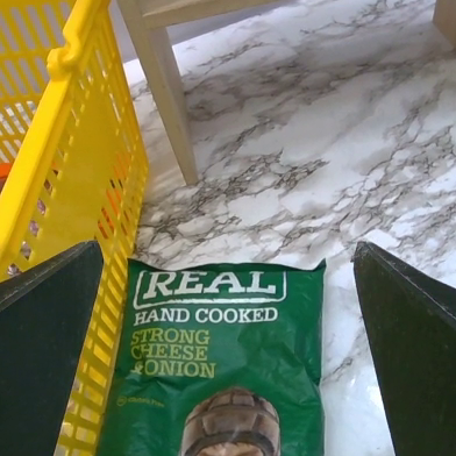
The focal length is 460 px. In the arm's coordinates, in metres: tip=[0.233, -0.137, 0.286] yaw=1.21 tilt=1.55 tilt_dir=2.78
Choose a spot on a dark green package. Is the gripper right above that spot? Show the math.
Dark green package: pixel (214, 391)
Going straight down, the gripper lands at: (278, 418)
Gap right in the picture ~ -0.049 m
Gap up in the picture ~ 0.023 m
Picture right, in the arm's axes = (cos(yaw), sin(yaw)) = (cos(1.21), sin(1.21)) = (0.353, 0.936)
Picture up, in the arm's axes = (-sin(yaw), cos(yaw)) = (-0.936, 0.353)
Move = gap right * picture right + gap up * picture up = -0.049 * (0.353, 0.936) + 0.023 * (-0.936, 0.353) = (-0.039, -0.038) m
Target = tip + move = (0.233, -0.137) + (-0.039, -0.038) = (0.194, -0.175) m
Distance to move = sqrt((-0.039)**2 + (-0.038)**2) = 0.054 m
Lined up (within 0.02 m)? 0.054 >= 0.02, so no
